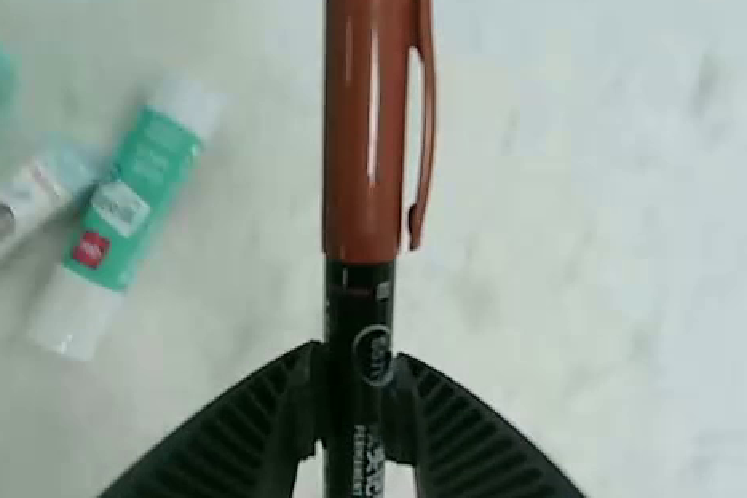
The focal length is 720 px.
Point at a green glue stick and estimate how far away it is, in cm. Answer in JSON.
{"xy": [131, 203], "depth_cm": 19.5}
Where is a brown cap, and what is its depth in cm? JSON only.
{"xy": [375, 10], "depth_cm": 10.3}
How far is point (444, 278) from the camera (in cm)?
22.1
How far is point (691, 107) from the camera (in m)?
0.227
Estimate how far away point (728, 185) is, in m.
0.229
